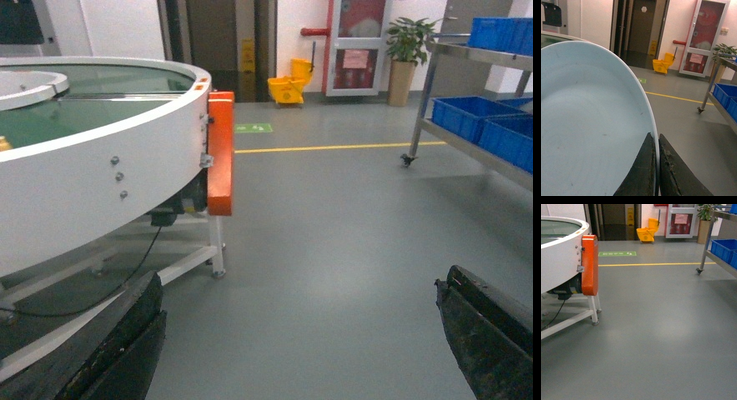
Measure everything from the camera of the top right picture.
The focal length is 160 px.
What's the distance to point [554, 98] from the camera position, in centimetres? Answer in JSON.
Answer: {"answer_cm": 15.2}
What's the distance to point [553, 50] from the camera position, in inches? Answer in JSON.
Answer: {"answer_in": 5.5}
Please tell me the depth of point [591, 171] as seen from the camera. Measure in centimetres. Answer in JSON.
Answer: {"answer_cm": 11.3}
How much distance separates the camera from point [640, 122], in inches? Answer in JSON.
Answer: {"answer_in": 4.1}
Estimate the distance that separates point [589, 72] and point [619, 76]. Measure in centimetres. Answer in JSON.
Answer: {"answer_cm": 3.5}
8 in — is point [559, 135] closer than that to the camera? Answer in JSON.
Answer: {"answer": true}
